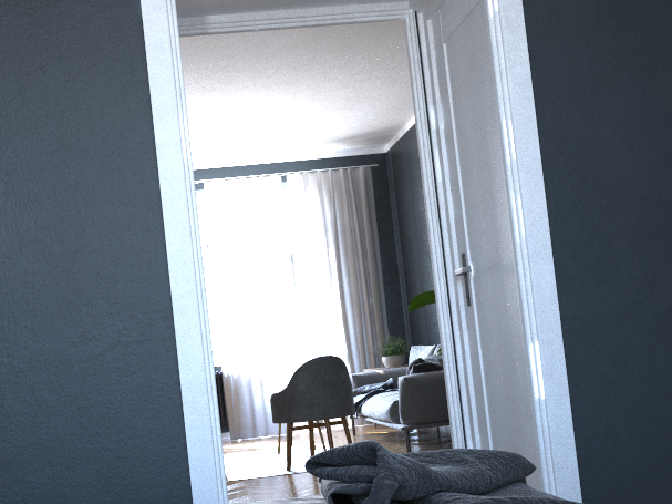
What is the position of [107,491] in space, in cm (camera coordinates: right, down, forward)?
(-67, 70, 281)

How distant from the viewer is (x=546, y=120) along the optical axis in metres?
3.16

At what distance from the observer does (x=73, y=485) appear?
9.17 feet

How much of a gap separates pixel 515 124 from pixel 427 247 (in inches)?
259

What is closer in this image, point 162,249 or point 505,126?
point 162,249

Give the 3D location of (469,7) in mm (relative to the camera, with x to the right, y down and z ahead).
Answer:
(468, -859, 3567)

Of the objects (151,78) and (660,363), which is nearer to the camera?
(151,78)

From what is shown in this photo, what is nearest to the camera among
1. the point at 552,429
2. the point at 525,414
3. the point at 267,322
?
the point at 552,429

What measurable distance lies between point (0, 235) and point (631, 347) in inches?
77.1

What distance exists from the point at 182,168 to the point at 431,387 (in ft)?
15.4

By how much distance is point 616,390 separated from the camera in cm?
309

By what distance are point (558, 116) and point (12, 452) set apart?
1957mm

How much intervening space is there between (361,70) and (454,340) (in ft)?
14.0

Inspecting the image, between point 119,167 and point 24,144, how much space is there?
0.28m

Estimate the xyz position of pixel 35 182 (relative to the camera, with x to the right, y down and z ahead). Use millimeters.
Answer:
(-890, -208, 2879)

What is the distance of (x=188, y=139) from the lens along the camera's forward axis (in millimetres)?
2968

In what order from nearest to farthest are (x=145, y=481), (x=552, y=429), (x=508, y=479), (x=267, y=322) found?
(x=508, y=479) < (x=145, y=481) < (x=552, y=429) < (x=267, y=322)

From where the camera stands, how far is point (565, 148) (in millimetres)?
3157

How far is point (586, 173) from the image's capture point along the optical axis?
3158 mm

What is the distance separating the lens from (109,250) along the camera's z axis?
2891 millimetres

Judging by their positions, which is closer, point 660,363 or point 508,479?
point 508,479

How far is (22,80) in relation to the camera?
9.54 feet

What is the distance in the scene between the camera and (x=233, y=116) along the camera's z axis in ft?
28.9
